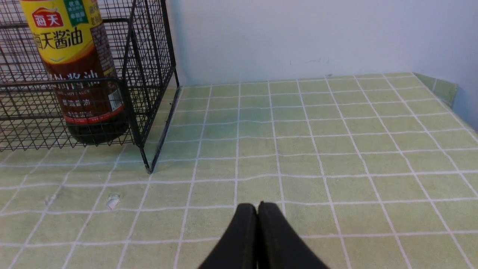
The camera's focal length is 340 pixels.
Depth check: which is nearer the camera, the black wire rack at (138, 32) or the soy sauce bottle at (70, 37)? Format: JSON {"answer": "soy sauce bottle"}
